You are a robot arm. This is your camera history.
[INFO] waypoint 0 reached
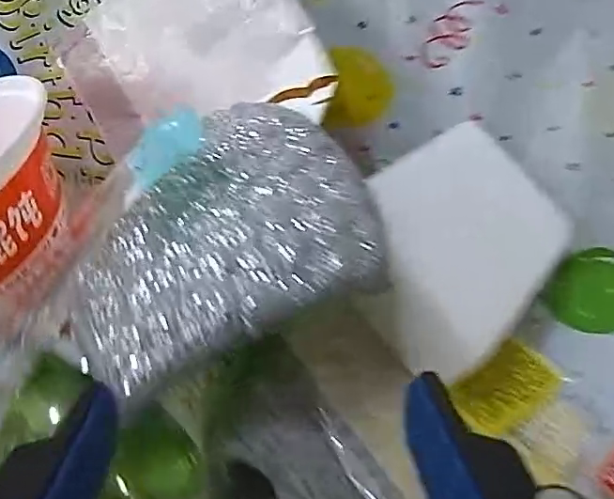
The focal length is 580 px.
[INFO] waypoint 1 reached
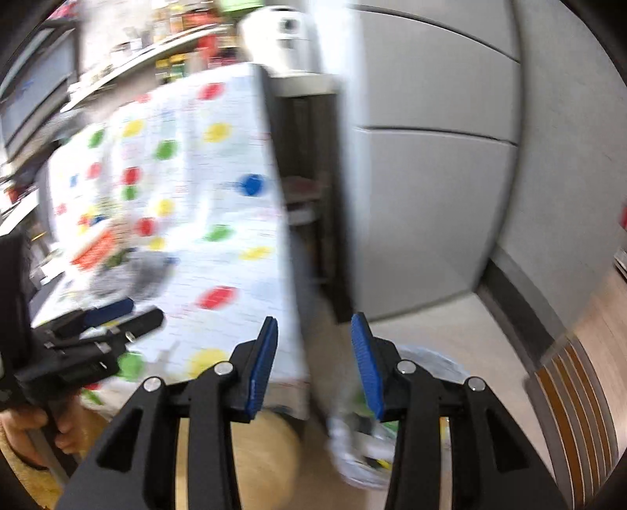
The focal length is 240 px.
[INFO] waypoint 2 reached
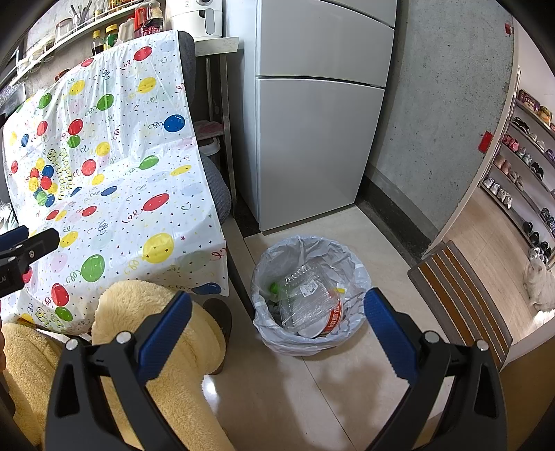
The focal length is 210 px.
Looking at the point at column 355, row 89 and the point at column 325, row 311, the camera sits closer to the point at column 325, row 311.
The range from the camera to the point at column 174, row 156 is 0.435 m.
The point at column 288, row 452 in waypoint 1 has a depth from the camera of 0.273 m.
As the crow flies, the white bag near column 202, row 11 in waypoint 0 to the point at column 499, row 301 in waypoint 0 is 0.173 m.
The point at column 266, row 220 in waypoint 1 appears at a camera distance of 0.449 m.
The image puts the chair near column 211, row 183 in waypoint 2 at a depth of 0.341 m.
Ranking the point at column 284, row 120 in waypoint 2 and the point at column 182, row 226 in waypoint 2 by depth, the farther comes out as the point at column 284, row 120 in waypoint 2.
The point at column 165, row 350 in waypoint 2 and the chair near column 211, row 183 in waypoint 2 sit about 0.307 m from each other.
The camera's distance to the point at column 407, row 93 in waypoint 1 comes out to 0.365 m.
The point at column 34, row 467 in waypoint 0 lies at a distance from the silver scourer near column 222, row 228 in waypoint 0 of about 0.084 m.
